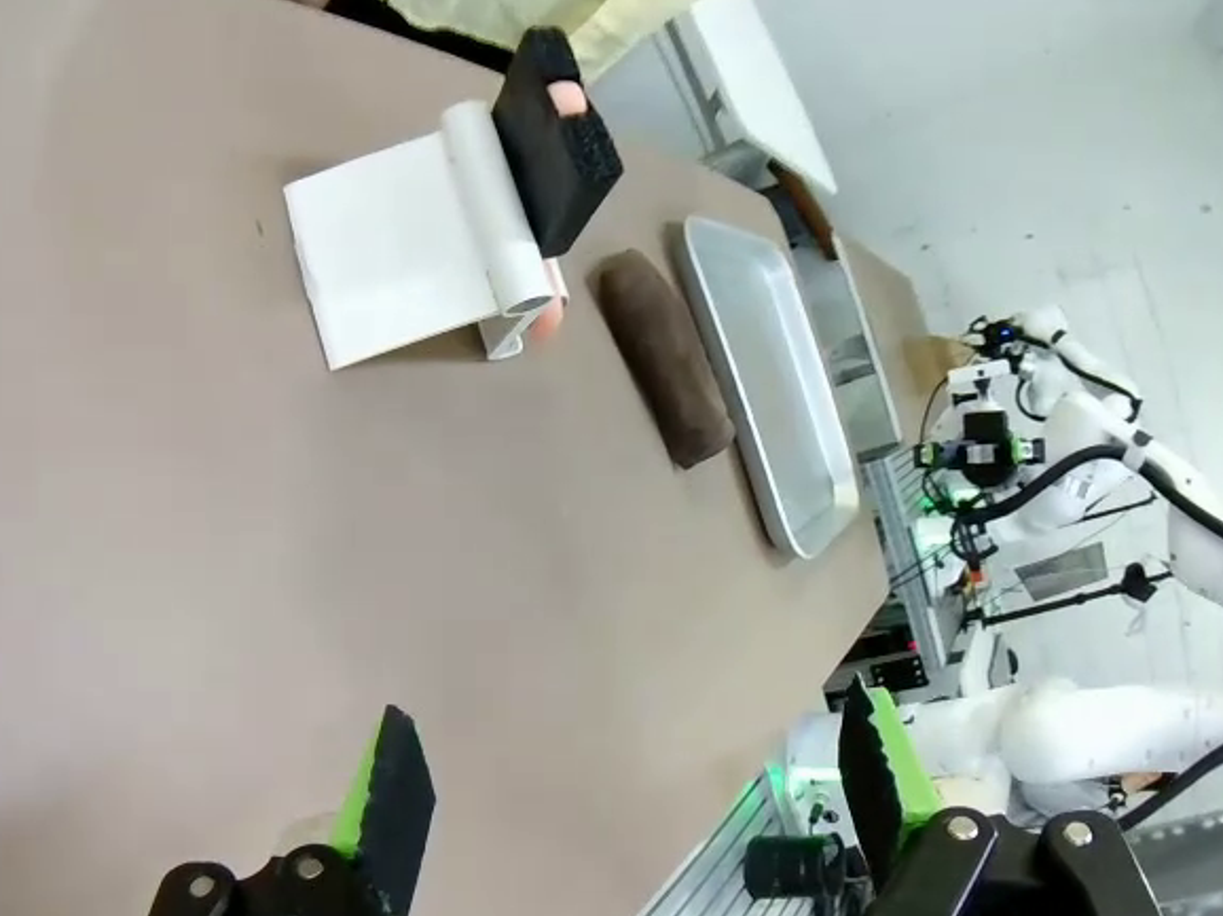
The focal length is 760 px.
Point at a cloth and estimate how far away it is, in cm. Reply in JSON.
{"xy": [661, 352], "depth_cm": 58.4}
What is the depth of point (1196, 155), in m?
2.860
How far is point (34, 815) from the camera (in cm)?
18.9
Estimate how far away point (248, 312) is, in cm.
31.0
